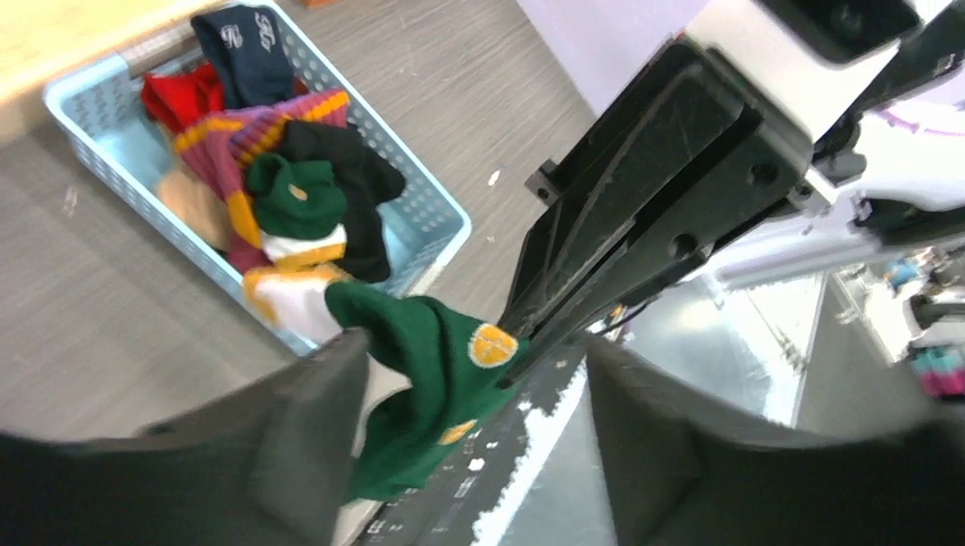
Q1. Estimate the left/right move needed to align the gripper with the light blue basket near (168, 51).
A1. left 24.9 cm

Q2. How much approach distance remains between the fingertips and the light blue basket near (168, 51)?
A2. 30.6 cm

